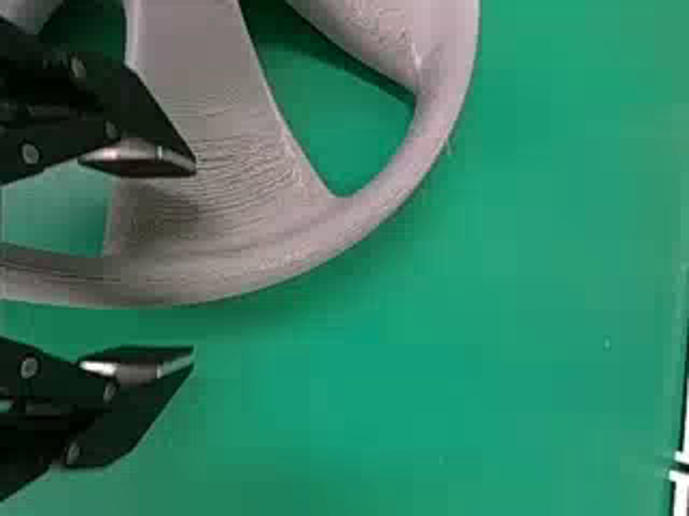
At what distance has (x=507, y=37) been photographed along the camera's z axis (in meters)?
0.325

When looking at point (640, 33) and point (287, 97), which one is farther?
point (640, 33)

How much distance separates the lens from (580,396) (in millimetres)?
320

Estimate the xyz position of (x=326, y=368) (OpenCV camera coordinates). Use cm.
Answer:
(-1.0, 6.1, 25.5)

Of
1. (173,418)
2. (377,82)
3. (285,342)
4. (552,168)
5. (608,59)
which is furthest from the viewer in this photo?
(608,59)

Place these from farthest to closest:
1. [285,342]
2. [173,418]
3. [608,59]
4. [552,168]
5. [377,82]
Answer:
[608,59], [552,168], [377,82], [285,342], [173,418]

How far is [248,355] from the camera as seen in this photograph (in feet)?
0.787

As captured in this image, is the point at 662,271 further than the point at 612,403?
Yes

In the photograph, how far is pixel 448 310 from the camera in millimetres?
288

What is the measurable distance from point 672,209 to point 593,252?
10.9 cm

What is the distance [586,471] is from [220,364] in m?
0.269

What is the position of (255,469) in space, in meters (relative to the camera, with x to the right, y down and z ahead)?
(-0.044, 0.106, 0.236)

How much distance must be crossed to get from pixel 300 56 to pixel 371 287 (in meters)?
0.138

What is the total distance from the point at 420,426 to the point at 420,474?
2.8cm

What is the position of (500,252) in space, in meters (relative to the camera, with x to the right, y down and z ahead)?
(0.106, -0.004, 0.306)

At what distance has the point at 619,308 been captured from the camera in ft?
1.121

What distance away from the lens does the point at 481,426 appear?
0.950ft

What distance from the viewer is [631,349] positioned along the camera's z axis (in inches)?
13.50

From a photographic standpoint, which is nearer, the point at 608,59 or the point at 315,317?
the point at 315,317

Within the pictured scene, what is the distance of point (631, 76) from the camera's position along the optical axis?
0.370m

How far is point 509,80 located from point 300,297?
21.6 centimetres

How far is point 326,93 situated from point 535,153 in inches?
6.23

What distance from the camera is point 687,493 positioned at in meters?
0.332
